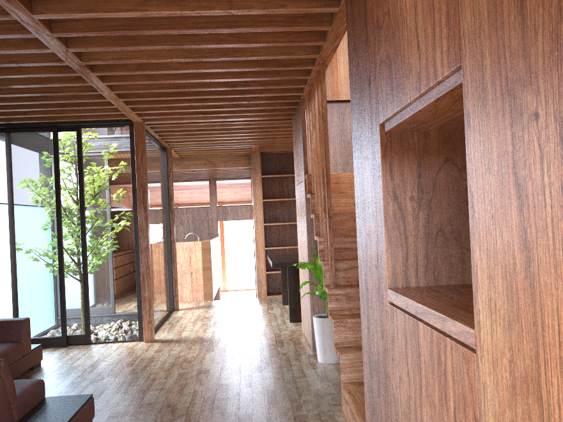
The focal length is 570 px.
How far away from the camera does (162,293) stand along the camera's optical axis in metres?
7.17

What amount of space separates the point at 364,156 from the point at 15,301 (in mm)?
4700

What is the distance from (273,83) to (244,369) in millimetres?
2344

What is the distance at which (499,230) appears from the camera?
1.20 m

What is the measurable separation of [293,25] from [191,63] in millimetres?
1065

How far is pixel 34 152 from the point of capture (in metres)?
5.88

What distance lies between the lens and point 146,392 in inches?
161

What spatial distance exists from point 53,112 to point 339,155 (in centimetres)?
291

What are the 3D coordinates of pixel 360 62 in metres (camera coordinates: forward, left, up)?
(2.50, -0.35, 0.66)

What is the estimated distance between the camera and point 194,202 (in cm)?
1138

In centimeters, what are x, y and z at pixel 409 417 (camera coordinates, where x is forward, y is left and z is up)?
(196, -45, -72)

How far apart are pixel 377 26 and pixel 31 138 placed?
474 centimetres

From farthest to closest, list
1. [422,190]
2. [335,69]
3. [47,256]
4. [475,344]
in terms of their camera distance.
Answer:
1. [335,69]
2. [47,256]
3. [422,190]
4. [475,344]

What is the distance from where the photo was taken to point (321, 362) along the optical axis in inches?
184

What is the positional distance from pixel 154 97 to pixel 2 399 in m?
2.77

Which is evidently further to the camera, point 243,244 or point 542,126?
point 243,244

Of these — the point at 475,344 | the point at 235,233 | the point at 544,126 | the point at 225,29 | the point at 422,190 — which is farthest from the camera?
the point at 235,233

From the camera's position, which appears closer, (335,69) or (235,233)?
(335,69)

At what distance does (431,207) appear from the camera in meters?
2.22

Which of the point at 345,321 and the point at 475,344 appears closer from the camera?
the point at 475,344

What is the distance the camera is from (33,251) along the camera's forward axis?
585cm

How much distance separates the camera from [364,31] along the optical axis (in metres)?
2.40

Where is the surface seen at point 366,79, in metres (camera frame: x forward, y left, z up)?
(2.40, -0.36, 0.56)
